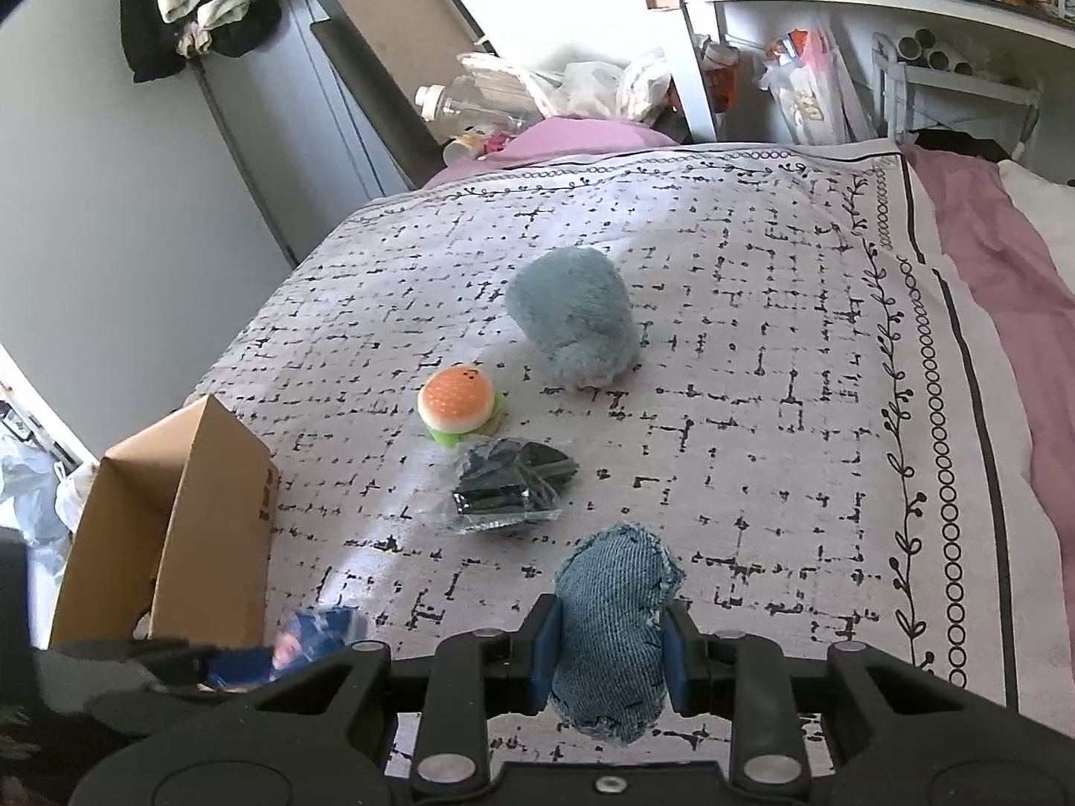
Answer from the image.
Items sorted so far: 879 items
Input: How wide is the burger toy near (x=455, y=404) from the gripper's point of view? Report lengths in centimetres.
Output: 4.9 cm
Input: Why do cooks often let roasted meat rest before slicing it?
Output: Resting helps the meat keep more of its juices when it is cut.
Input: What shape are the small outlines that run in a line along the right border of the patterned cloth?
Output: They are small circles.
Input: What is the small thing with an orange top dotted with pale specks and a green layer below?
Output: It is a toy that looks like a burger.
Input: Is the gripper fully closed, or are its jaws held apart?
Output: Its jaws are held apart by the blue item between them.
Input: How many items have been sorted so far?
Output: So far, 879 items have been sorted.
